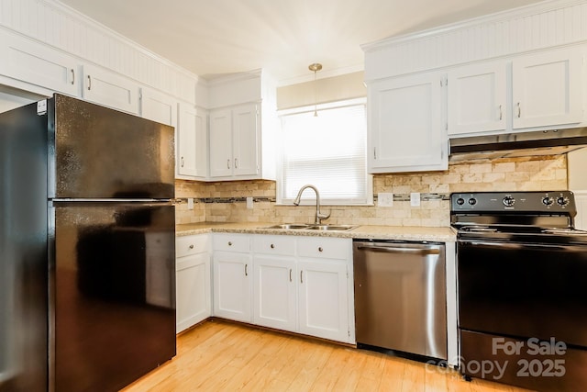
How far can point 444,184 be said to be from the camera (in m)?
2.48

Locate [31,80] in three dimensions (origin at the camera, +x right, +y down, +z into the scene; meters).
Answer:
(-1.53, -0.68, 1.75)

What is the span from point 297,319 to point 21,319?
1.70 m

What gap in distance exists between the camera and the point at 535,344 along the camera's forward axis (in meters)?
1.72

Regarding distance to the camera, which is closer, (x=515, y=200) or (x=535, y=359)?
(x=535, y=359)

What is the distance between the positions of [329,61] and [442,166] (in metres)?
1.35

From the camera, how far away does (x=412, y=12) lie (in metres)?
2.00

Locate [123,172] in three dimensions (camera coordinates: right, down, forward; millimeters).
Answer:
(-989, -139, 1745)

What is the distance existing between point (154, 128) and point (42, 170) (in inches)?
26.3

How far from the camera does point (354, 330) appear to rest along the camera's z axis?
2209 millimetres

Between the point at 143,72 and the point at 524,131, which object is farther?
the point at 143,72

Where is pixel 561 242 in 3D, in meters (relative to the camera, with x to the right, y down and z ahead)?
(1.49, 0.26, 1.67)

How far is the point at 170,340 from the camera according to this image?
207cm

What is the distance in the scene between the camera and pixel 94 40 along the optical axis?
2.10 meters

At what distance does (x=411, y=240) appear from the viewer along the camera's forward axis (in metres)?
2.03

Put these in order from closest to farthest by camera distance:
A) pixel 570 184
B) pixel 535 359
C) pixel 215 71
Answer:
pixel 535 359, pixel 570 184, pixel 215 71

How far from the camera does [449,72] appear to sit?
218cm

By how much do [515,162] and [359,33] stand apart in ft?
5.01

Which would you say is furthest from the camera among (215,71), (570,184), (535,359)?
(215,71)

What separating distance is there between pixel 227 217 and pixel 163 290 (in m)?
1.48

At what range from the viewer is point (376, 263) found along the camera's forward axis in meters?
2.12

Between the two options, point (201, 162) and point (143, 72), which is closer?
point (143, 72)

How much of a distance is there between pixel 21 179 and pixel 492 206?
9.67 feet
